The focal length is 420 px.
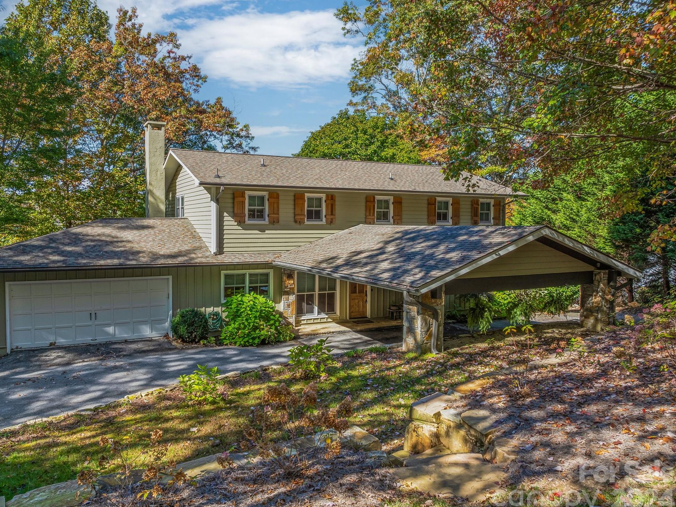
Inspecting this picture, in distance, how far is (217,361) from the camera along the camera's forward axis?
411 inches

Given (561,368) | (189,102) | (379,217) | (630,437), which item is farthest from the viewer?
(189,102)

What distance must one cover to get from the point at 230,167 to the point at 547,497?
13429 millimetres

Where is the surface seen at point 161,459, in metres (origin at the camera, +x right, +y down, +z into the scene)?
(-2.25, 2.62, 5.26)

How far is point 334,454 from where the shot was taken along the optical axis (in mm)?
4287

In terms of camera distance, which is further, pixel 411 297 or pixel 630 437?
pixel 411 297

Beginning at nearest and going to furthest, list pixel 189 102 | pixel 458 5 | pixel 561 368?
pixel 561 368
pixel 458 5
pixel 189 102

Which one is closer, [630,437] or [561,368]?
[630,437]

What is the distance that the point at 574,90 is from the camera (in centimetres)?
625

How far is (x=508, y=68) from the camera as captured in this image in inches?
349

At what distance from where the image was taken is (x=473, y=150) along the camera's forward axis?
25.7 ft

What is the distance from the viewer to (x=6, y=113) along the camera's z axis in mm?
14370

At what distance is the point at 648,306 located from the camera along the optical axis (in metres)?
14.7

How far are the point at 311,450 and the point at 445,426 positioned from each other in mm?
1790

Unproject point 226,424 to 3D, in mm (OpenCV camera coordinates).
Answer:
(-1767, 2697, 6552)

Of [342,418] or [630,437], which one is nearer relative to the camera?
[630,437]

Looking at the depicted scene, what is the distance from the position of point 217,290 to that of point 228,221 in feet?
7.54

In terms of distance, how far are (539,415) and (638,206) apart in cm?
787

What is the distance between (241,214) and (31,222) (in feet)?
34.9

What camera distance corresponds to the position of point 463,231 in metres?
12.4

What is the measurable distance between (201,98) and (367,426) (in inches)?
962

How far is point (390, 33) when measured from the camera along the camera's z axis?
66.2 ft

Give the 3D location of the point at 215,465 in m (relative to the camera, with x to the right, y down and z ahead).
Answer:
(-1.36, 2.35, 4.61)
